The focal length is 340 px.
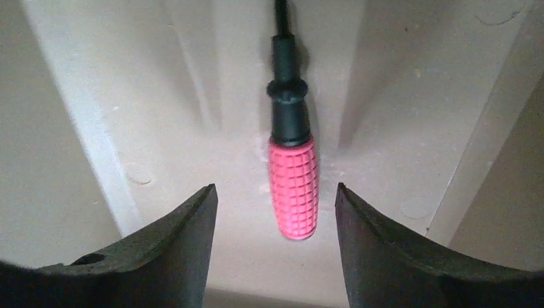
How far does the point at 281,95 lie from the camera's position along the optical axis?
12.8cm

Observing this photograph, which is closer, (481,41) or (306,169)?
(481,41)

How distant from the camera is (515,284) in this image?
0.135ft

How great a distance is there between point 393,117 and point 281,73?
0.051 meters

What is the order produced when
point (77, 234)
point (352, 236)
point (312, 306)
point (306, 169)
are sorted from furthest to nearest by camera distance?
point (312, 306), point (77, 234), point (306, 169), point (352, 236)

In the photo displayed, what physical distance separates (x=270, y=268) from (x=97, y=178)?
0.395ft

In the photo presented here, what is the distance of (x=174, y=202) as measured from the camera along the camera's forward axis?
0.641 ft

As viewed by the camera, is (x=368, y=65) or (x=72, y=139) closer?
(x=368, y=65)

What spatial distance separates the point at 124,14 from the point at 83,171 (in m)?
0.083

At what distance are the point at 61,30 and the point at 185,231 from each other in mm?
102

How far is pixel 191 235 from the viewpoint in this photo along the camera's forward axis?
10.4 cm

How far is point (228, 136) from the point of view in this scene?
0.160m

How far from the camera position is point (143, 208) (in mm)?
202

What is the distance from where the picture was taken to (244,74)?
5.48 inches

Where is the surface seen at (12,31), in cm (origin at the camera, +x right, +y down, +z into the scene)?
(-9.5, -4.5, 12.3)

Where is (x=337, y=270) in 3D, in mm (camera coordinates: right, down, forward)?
(42, 74, 214)

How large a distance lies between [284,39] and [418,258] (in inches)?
3.31

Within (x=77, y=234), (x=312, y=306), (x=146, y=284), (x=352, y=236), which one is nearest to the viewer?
(x=146, y=284)

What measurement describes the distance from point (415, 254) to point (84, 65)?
14.6 cm

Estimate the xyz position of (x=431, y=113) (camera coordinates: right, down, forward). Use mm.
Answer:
(66, -17, 136)

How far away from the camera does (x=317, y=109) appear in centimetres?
14.4

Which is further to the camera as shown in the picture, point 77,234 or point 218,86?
point 77,234

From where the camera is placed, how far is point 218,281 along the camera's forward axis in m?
0.245
